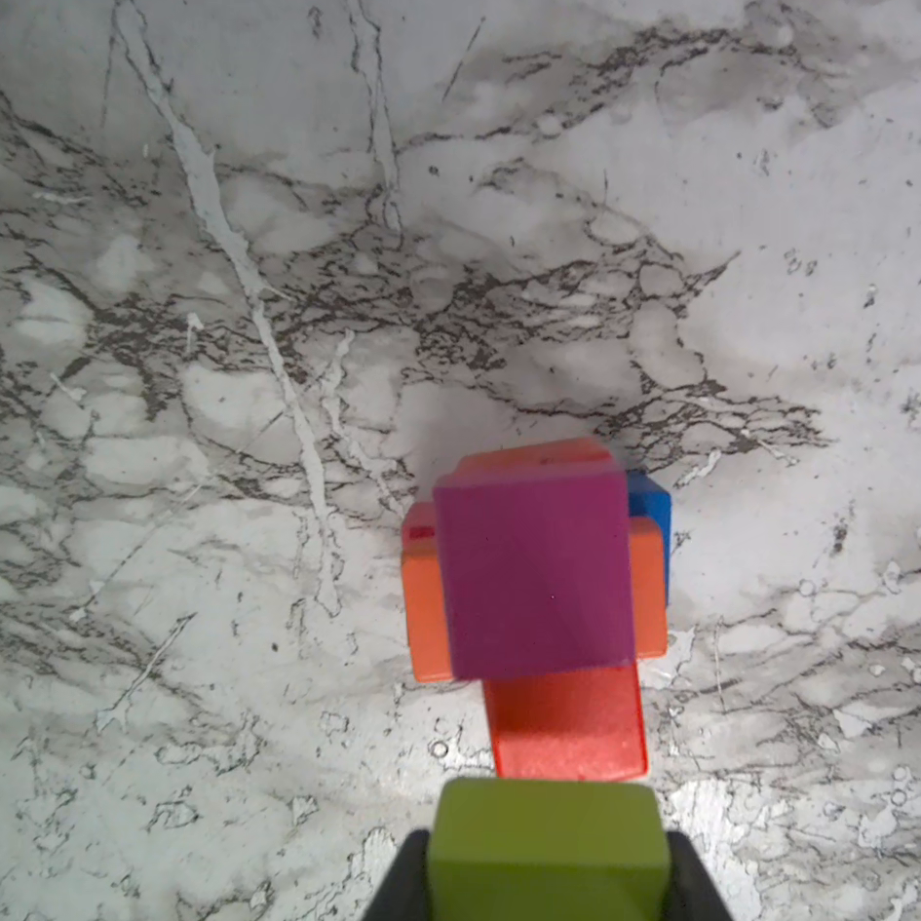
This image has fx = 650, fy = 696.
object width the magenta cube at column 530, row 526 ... 2.9 centimeters
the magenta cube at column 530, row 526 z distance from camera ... 10.0 centimeters
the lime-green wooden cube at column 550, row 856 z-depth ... 8.1 centimeters
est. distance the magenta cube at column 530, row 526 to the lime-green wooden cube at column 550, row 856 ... 4.2 centimeters
